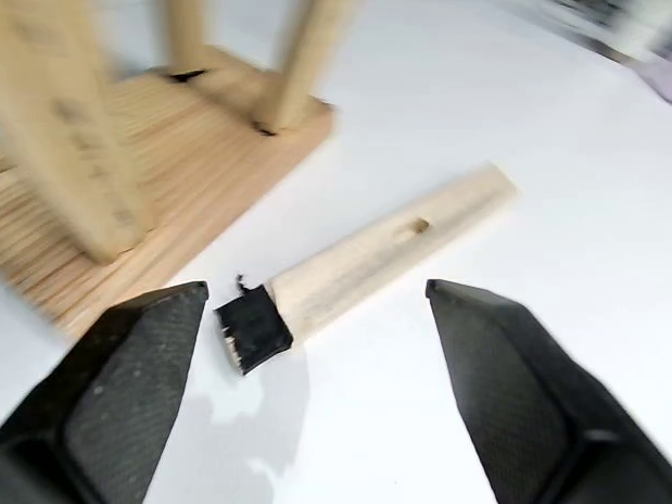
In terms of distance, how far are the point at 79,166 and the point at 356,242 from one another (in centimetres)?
13.3

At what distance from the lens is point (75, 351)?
58mm

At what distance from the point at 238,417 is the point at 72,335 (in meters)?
0.08

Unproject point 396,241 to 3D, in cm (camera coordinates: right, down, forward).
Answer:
(3.7, -0.6, 20.5)

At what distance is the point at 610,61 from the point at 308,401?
0.61 metres

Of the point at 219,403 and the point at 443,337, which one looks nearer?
the point at 443,337

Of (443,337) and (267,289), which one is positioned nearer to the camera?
(443,337)

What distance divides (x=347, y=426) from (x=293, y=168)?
17.8cm

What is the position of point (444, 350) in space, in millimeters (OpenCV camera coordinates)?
(31, 28, 94)

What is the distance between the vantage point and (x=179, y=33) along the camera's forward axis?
22.9 centimetres

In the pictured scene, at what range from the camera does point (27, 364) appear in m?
0.14

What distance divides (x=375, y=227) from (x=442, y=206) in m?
0.05

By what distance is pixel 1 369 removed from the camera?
0.14 meters

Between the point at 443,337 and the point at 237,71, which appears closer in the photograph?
the point at 443,337

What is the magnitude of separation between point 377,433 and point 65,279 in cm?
15.6

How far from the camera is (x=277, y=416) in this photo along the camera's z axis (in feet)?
0.47

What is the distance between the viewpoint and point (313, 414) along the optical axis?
147 millimetres

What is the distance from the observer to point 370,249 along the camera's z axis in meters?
0.20

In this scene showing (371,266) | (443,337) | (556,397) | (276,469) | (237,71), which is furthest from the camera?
(237,71)

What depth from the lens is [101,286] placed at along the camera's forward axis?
0.15 m

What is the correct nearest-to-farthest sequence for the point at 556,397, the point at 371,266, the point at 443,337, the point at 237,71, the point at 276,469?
the point at 556,397 → the point at 443,337 → the point at 276,469 → the point at 371,266 → the point at 237,71

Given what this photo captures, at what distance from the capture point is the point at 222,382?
0.15 m

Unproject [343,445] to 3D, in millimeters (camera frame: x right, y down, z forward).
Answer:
(3, 85, 141)
